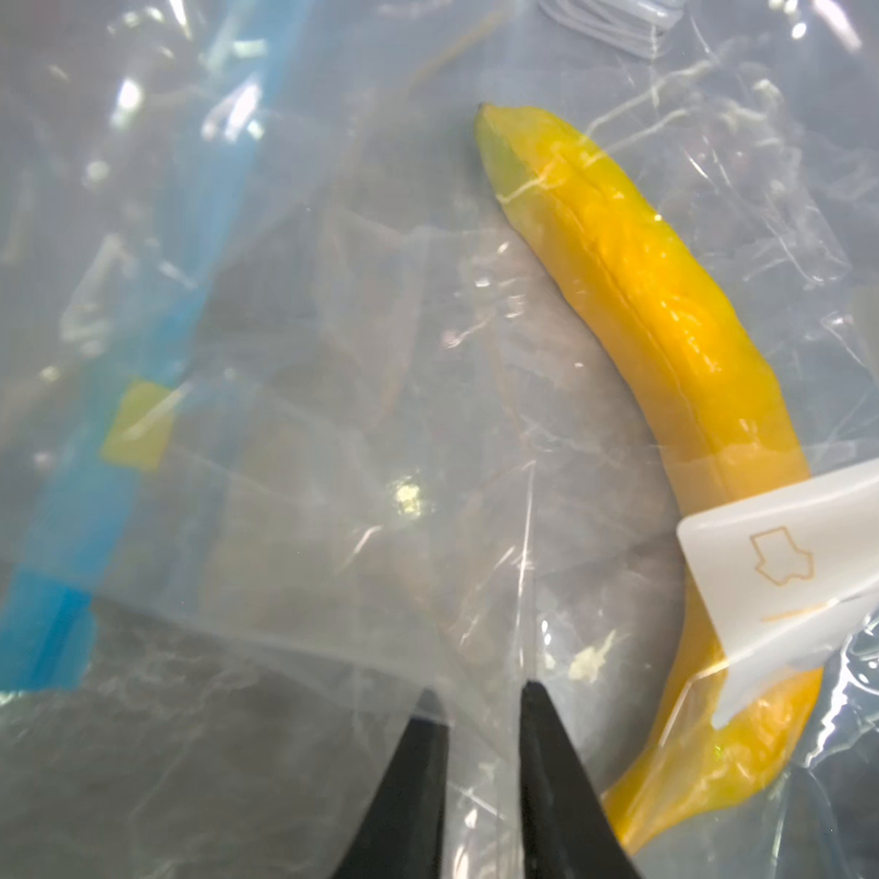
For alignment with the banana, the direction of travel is right.
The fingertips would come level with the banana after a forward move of seven centimetres.
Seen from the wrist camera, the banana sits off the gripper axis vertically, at six centimetres up.
